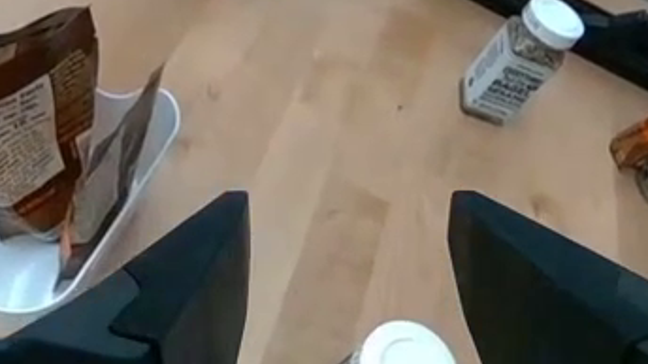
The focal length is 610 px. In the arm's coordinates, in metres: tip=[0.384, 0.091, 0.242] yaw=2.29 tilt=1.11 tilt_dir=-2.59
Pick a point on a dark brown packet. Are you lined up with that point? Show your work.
Dark brown packet: at (25, 104)
Spot straight below the gripper: below the picture
Offset right in the picture ~ -0.088 m
Offset up in the picture ~ 0.125 m
Picture right, in the arm's axes = (cos(yaw), sin(yaw)) = (cos(2.29), sin(2.29)) = (-0.659, 0.752)
Picture up, in the arm's axes = (-sin(yaw), cos(yaw)) = (-0.752, -0.659)
Move = offset right * picture right + offset up * picture up = -0.088 * (-0.659, 0.752) + 0.125 * (-0.752, -0.659) = (-0.036, -0.149) m
Target = tip + move = (0.384, 0.091) + (-0.036, -0.149) = (0.348, -0.058) m
Distance to move = sqrt((-0.036)**2 + (-0.149)**2) = 0.153 m
Lined up (within 0.02 m)? 0.153 >= 0.02, so no
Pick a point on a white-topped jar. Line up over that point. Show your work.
White-topped jar: at (518, 61)
Spot straight below the gripper: below the picture
Offset right in the picture ~ 0.224 m
Offset up in the picture ~ 0.284 m
Picture right, in the arm's axes = (cos(yaw), sin(yaw)) = (cos(2.29), sin(2.29)) = (-0.659, 0.752)
Picture up, in the arm's axes = (-sin(yaw), cos(yaw)) = (-0.752, -0.659)
Move = offset right * picture right + offset up * picture up = 0.224 * (-0.659, 0.752) + 0.284 * (-0.752, -0.659) = (-0.361, -0.019) m
Target = tip + move = (0.384, 0.091) + (-0.361, -0.019) = (0.023, 0.072) m
Distance to move = sqrt((-0.361)**2 + (-0.019)**2) = 0.361 m
Lined up to begin with (within 0.02 m)? 0.361 >= 0.02, so no
